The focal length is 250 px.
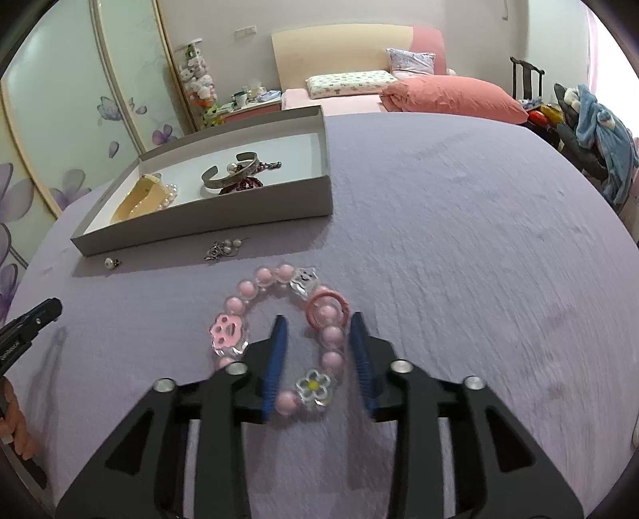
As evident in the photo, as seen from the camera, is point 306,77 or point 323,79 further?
point 306,77

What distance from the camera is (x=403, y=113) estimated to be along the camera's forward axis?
1.087 feet

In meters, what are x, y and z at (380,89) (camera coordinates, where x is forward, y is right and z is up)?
(1.357, 0.420, 1.162)

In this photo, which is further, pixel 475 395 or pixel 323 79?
pixel 323 79

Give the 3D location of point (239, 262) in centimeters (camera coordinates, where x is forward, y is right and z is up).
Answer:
(16.8, -5.7, -0.2)

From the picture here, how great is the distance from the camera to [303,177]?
0.741ft

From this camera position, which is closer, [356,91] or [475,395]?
[475,395]

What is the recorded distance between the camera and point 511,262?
5.33 inches

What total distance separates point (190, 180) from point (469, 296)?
312 millimetres

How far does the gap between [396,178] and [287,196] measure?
0.106 metres

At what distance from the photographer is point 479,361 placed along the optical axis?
101 millimetres

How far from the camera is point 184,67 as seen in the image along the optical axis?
1.270m

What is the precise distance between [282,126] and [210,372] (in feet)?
1.016

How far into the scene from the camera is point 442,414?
59 millimetres

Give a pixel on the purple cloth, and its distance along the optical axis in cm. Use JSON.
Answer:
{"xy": [459, 240], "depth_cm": 15.4}

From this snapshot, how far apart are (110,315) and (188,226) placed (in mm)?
107

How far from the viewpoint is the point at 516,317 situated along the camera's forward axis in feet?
0.363

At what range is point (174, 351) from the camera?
12.8 cm

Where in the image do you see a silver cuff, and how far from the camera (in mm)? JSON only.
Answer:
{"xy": [230, 179], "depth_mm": 224}
